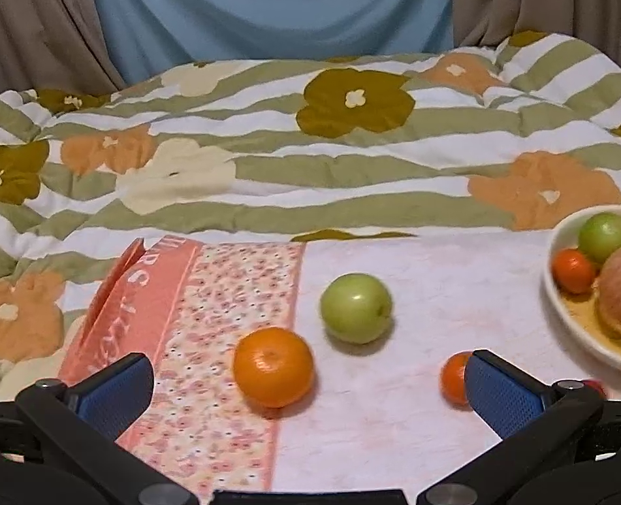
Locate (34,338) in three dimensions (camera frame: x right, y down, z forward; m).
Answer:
(-0.446, 0.140, 0.693)

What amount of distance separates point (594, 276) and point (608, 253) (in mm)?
30

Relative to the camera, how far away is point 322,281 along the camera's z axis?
444 millimetres

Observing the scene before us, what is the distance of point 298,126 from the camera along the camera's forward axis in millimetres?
1034

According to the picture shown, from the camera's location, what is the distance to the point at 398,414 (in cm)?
33.2

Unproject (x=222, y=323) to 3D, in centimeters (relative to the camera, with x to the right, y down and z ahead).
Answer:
(-7.7, 6.2, 42.1)

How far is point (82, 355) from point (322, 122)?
0.790 metres

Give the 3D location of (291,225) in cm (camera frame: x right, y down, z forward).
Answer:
(-3.2, -4.7, 83.2)

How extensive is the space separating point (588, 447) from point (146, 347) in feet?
1.254

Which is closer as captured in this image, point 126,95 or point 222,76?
point 222,76

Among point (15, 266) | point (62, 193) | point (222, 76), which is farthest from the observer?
point (222, 76)

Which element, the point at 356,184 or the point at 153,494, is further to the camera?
the point at 356,184

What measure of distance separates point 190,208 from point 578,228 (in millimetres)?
685

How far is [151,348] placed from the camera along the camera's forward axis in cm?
40.7

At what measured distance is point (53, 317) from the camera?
0.732 metres

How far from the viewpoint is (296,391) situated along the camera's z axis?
13.12 inches

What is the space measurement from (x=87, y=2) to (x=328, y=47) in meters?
0.816

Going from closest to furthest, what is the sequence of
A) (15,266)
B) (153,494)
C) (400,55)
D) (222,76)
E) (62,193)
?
(153,494), (15,266), (62,193), (222,76), (400,55)

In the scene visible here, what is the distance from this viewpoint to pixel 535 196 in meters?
0.776

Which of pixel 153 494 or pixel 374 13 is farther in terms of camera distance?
pixel 374 13

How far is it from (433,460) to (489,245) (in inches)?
8.95

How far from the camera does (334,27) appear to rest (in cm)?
148.2

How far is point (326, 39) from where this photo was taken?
1505 mm
